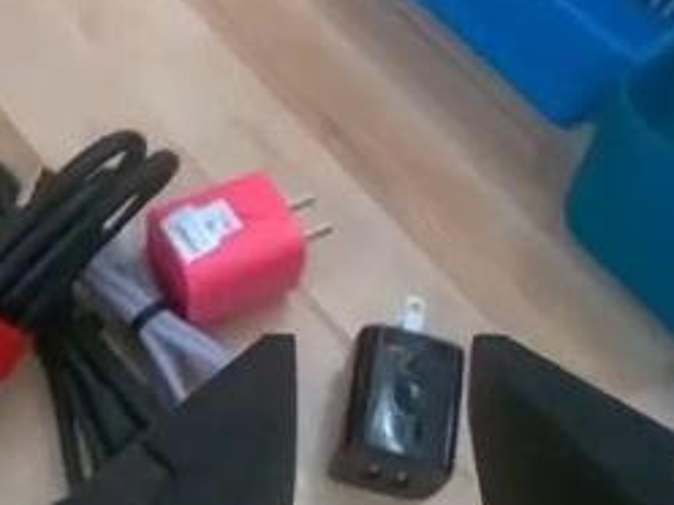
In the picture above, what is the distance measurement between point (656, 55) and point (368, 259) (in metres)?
0.115

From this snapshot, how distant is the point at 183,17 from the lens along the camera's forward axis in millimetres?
344

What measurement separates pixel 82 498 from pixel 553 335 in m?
0.256

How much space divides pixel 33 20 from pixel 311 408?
0.596 feet

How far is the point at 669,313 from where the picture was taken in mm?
308

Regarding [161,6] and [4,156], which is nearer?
[4,156]

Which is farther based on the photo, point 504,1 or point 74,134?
point 504,1

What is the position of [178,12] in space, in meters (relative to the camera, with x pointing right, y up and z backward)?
(-0.063, 0.096, -0.345)

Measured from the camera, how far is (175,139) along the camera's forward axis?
31.3cm

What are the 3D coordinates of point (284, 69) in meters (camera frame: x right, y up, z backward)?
(-0.021, 0.072, -0.341)

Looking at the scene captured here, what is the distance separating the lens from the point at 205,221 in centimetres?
25.9

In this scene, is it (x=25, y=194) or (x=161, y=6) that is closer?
(x=25, y=194)

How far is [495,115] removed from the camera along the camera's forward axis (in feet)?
1.155

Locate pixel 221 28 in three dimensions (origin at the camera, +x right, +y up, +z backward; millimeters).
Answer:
(-46, 89, -345)

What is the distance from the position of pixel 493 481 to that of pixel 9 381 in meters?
0.193

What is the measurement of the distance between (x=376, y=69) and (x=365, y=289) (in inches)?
3.99

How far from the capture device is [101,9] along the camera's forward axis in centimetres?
33.8

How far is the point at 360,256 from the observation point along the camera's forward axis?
304mm

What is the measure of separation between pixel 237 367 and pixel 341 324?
19.5 centimetres

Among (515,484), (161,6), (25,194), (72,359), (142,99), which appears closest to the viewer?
(515,484)

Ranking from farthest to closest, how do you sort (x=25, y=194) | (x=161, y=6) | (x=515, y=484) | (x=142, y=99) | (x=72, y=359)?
1. (x=161, y=6)
2. (x=142, y=99)
3. (x=25, y=194)
4. (x=72, y=359)
5. (x=515, y=484)

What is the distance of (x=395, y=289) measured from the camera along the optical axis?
300mm

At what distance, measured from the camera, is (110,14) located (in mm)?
337
